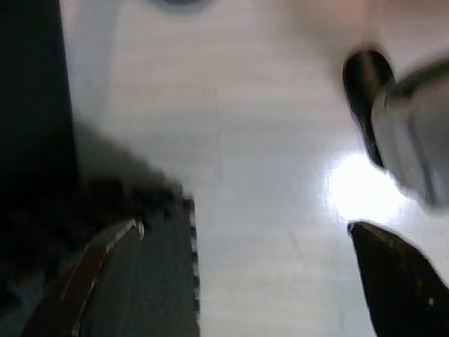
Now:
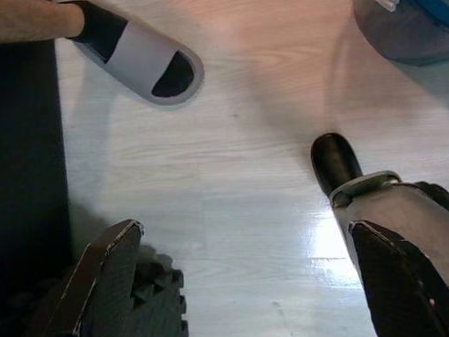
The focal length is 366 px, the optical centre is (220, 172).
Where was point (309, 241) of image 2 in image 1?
[331, 171]
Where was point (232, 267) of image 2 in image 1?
[247, 195]
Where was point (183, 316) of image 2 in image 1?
[193, 248]
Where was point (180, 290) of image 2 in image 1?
[191, 220]
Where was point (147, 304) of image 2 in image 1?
[157, 231]
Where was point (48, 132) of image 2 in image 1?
[48, 41]
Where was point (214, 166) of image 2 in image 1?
[232, 85]
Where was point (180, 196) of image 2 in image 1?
[194, 117]
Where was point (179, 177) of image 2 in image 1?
[192, 96]
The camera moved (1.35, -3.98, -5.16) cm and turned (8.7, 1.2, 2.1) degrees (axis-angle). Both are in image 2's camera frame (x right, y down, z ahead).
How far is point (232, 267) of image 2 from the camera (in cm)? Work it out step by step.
Match in image 1: (247, 195)
Lens distortion: small
Corrected for the turn = (247, 195) rotated by (-8.7, -1.2, -2.1) degrees = (242, 251)
Shift in y = 251 − 267 = -16 px
Pixels from centre = 251 − 172 = 79 px
Depth = (focal length × move down − pixels from centre × move ahead) ÷ shift = (366 × (-3.98) − 79 × (-5.16)) ÷ (-16) = (-1456.68 − (-407.64)) ÷ (-16) = -1049.04 ÷ (-16) = 65.6 cm
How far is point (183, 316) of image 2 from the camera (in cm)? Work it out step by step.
Match in image 1: (193, 248)
Lens distortion: small
Corrected for the turn = (193, 248) rotated by (-8.7, -1.2, -2.1) degrees = (188, 310)
Shift in y = 310 − 316 = -6 px, too small to triangulate
Estimated depth ≈ 68.9 cm
